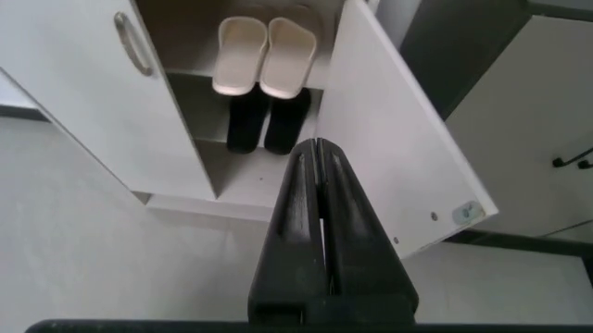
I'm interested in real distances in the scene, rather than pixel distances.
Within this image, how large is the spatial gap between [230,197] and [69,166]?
682mm

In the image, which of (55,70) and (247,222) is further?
(247,222)

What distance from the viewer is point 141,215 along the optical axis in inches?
41.78

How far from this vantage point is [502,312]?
1.03 m

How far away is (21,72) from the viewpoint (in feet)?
1.42

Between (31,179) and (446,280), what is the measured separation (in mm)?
1548

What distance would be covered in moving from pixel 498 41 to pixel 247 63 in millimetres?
393

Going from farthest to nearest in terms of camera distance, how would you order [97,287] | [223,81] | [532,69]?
[97,287] > [223,81] > [532,69]

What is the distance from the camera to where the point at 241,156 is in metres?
1.02

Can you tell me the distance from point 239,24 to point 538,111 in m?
0.53

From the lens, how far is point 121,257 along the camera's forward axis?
101.2cm

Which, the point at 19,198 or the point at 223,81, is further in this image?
the point at 19,198

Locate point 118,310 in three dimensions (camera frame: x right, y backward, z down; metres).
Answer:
(-0.559, -0.958, 0.468)

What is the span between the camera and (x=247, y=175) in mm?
994

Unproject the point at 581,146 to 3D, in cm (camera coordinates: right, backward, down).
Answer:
(50.2, -52.1, -3.0)

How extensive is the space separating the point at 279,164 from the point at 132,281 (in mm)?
619

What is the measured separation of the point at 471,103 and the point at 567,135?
21.3 centimetres

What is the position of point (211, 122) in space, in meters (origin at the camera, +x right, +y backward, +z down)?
(-0.216, -0.801, -0.110)

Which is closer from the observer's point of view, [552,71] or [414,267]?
[552,71]

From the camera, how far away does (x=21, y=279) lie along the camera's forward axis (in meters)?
0.98

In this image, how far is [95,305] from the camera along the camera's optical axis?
96.0 cm

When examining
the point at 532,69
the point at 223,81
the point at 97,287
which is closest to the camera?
the point at 532,69

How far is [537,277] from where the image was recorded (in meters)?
1.08
